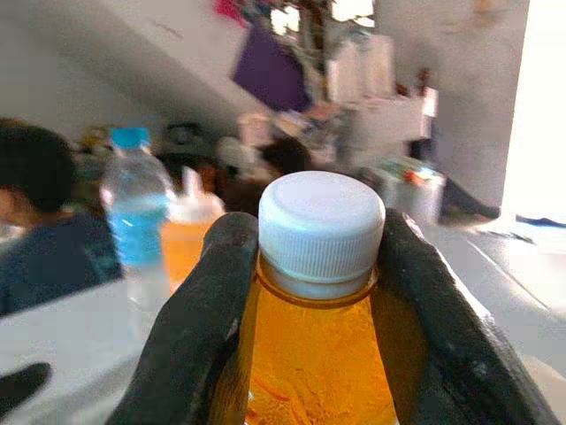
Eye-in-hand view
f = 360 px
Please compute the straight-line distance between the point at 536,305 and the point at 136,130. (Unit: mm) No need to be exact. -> About 475 millimeters
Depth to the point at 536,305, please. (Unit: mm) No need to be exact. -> About 403 millimeters
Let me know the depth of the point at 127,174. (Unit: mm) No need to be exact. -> About 334 millimeters
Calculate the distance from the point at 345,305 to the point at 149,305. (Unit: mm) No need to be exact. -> About 315 millimeters
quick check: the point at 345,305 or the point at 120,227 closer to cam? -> The point at 345,305
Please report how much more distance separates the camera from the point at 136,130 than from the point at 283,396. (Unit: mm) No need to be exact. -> About 264 millimeters
